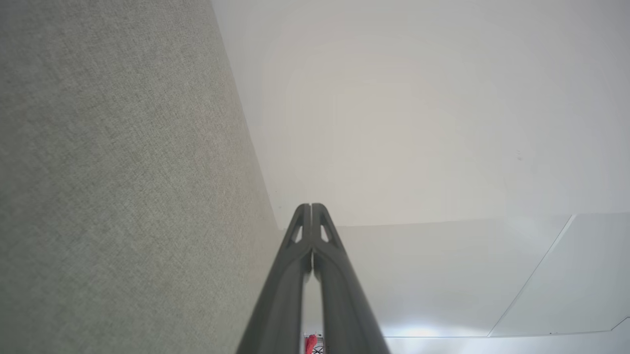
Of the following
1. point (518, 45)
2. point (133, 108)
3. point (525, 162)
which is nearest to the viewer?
point (133, 108)

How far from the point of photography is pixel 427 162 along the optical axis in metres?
0.583

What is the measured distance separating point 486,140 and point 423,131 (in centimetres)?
13.7

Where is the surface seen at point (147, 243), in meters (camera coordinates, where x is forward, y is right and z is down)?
(0.161, -0.115, 0.052)

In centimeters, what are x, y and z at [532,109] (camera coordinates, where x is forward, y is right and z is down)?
(46.9, 44.3, -11.9)

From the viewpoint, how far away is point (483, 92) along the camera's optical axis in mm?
464

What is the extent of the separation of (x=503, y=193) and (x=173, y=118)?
0.732 metres

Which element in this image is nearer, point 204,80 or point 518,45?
point 204,80

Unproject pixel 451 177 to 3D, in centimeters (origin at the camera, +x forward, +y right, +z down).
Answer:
(59.5, 34.4, 2.4)

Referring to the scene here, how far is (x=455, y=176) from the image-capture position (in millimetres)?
592

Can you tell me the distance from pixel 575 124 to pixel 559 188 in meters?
0.181

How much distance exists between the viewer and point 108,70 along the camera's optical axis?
5.55 inches

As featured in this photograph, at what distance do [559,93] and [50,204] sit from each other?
2.330 ft

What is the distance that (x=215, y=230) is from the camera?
0.802 feet

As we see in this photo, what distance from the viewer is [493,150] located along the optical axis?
534mm

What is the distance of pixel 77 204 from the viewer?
0.120 metres

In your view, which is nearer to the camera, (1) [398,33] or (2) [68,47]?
(2) [68,47]

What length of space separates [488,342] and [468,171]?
1.084 metres

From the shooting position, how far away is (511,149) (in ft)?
1.727

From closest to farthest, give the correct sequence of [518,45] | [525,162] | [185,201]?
[185,201]
[518,45]
[525,162]

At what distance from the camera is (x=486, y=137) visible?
51.9cm

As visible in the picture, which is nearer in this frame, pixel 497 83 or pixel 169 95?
pixel 169 95

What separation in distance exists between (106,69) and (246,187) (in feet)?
0.712
